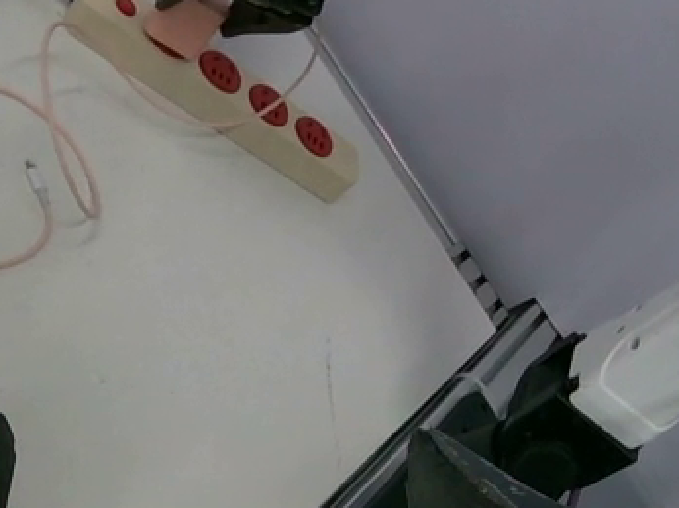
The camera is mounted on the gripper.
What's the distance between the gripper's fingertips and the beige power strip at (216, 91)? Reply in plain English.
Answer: The gap from the gripper tips to the beige power strip at (216, 91) is around 44.9 centimetres.
